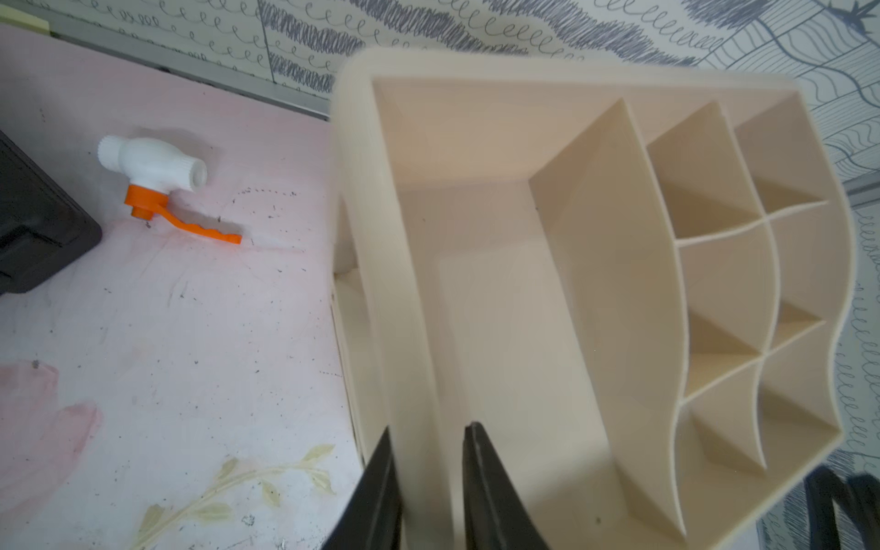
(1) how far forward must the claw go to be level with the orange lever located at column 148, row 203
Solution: Looks like 20.4 centimeters.
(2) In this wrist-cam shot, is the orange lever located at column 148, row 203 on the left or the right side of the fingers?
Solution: I'm going with left.
